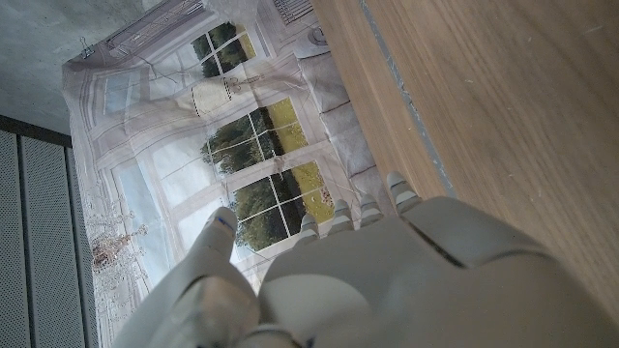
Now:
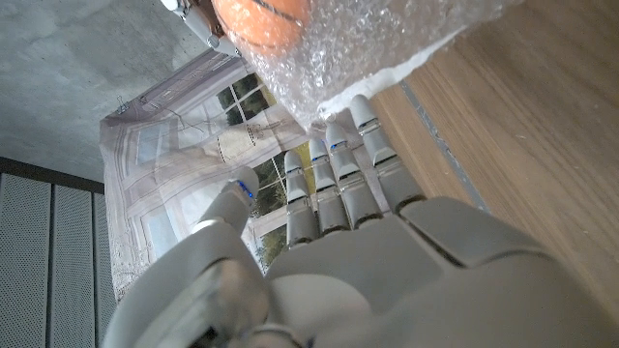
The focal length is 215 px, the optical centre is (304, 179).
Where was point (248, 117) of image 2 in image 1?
[225, 69]
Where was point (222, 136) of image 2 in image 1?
[197, 89]
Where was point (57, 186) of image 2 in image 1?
[23, 137]
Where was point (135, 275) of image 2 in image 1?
[109, 226]
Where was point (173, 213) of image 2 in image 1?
[145, 166]
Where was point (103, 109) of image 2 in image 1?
[65, 53]
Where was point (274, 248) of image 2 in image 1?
[246, 203]
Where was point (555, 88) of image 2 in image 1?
[499, 21]
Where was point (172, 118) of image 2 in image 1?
[143, 66]
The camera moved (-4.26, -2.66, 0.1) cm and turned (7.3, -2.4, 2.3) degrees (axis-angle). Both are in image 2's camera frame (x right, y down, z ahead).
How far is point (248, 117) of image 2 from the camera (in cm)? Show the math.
Same point in image 1: (225, 69)
Lens distortion: small, but non-square pixels can throw off triangulation
Depth by eye ≈ 74.1 cm
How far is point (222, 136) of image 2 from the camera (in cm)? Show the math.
Same point in image 1: (197, 89)
Lens distortion: small, but non-square pixels can throw off triangulation
Depth by eye ≈ 70.8 cm
